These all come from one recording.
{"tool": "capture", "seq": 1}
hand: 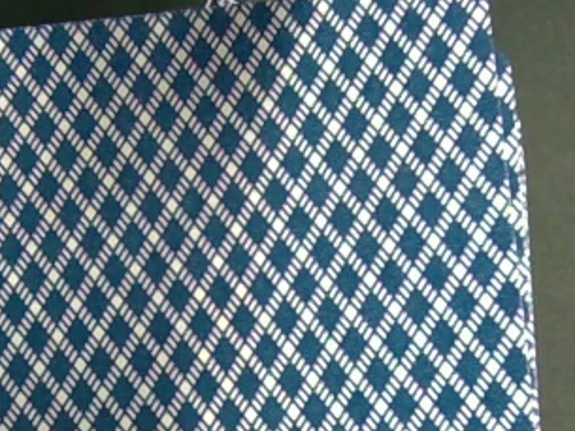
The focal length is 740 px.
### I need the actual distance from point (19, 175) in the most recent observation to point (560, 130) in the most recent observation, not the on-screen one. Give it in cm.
It's about 24.4 cm.

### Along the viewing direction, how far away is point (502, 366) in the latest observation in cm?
Close to 7.1 cm.

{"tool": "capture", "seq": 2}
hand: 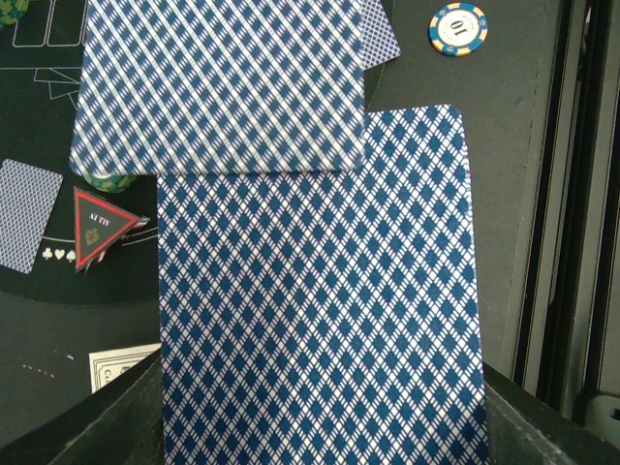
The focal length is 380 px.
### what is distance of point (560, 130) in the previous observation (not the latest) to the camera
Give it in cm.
28.1 cm from the camera.

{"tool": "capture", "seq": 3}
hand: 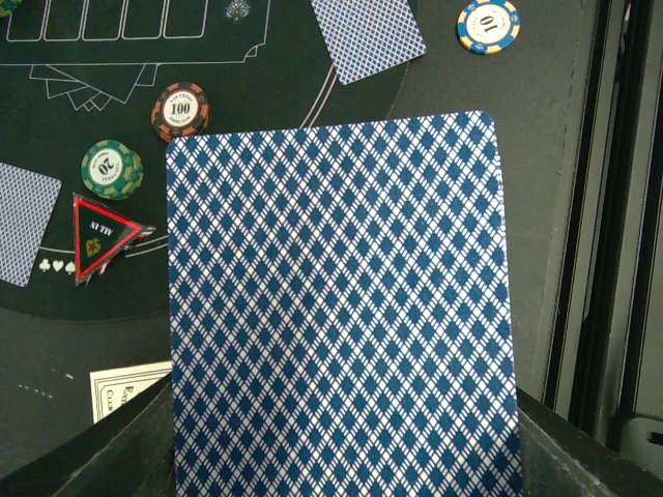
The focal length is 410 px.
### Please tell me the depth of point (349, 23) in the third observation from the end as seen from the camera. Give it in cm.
The camera is 7.7 cm from point (349, 23) in the third observation from the end.

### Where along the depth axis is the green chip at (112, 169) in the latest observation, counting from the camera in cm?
It's about 28.6 cm away.

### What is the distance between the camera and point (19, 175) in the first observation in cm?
Looks like 7.3 cm.

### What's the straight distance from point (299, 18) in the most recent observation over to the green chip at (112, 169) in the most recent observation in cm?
My estimate is 17.3 cm.

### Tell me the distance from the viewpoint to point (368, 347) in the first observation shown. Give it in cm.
7.1 cm from the camera.

